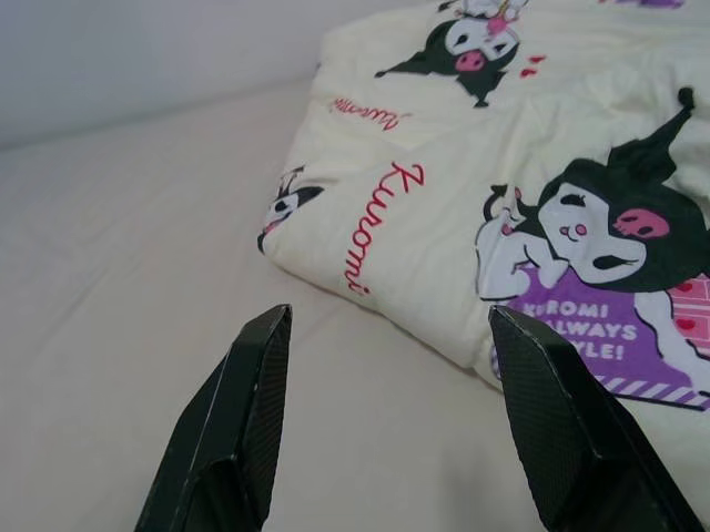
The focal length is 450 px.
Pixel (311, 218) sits 495 mm from the camera.
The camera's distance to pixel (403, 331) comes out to 449 mm.
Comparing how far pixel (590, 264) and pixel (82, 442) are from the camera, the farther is pixel (82, 442).
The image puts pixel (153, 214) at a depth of 770 mm.
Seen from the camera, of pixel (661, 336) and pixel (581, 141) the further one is pixel (581, 141).
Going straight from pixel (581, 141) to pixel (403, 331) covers 245 mm.
